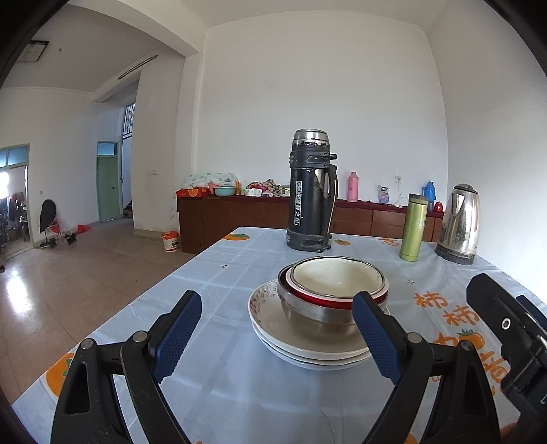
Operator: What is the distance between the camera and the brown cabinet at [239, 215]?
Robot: 243 cm
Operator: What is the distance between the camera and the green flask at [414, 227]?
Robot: 48 cm
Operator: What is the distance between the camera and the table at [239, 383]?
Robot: 17 cm
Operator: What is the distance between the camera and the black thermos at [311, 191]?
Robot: 53 cm
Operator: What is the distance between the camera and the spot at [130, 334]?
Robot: 21 cm
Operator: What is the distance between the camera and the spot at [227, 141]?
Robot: 265 cm
